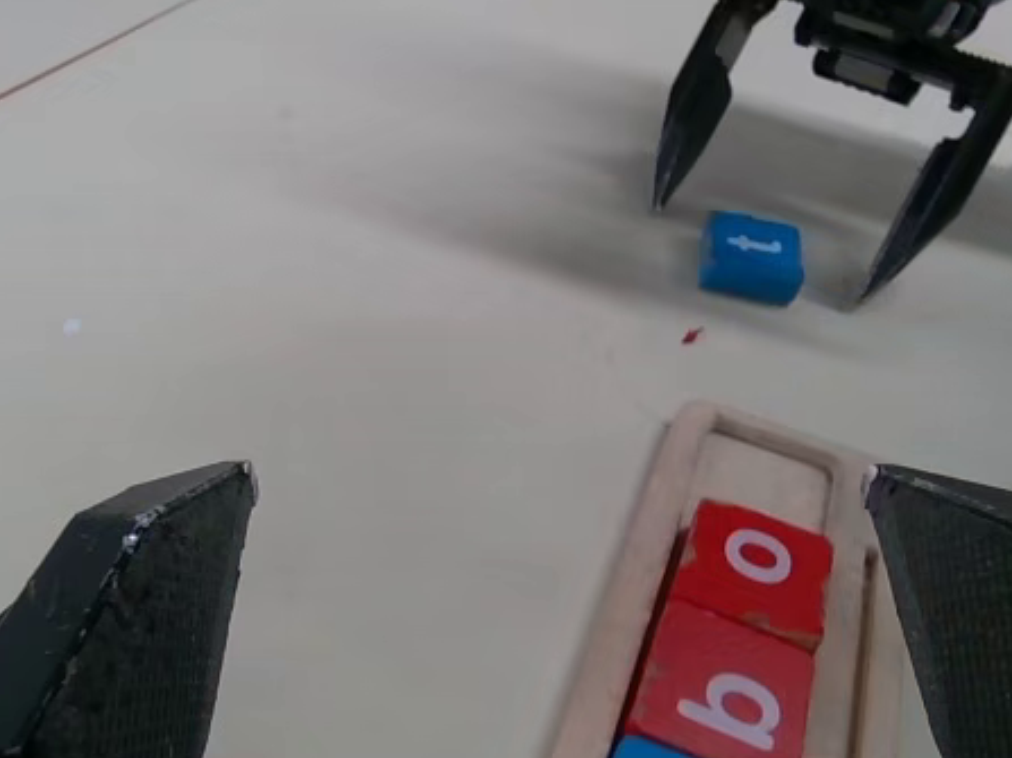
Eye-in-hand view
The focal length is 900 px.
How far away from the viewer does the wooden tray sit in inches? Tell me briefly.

Depth: 8.9 inches.

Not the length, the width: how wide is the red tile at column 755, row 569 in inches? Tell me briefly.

About 1.2 inches across.

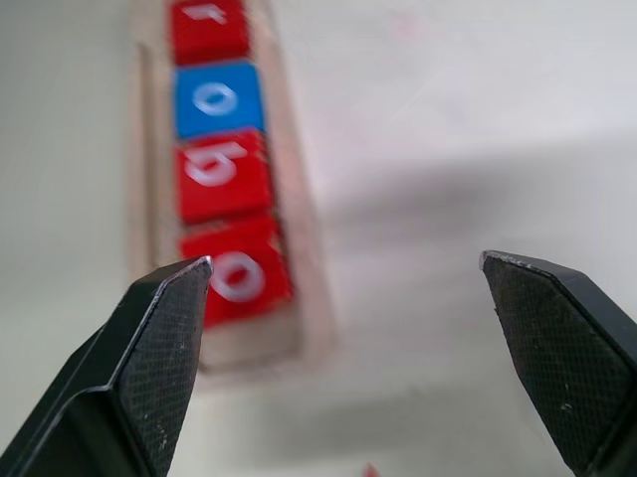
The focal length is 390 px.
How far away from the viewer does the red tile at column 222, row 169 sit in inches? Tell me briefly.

Depth: 5.2 inches.

